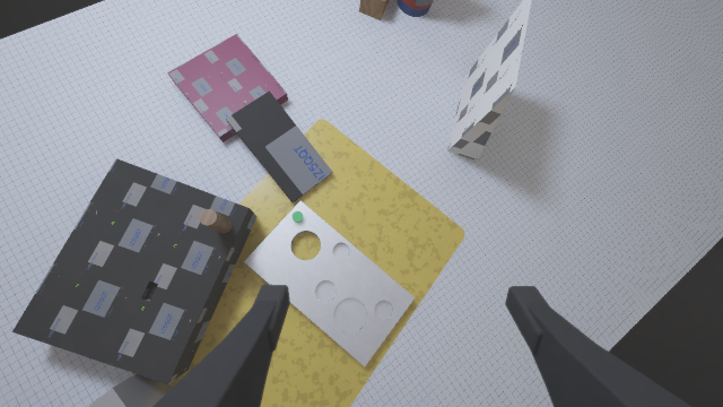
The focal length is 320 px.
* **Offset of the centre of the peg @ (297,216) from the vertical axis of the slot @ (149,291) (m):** 0.166 m
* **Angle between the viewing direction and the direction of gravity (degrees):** 15°
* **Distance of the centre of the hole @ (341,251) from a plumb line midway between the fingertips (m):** 0.037 m
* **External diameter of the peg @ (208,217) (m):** 0.015 m
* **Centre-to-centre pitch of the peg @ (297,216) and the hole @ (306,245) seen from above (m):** 0.036 m
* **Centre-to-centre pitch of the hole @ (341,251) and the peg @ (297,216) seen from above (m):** 0.068 m
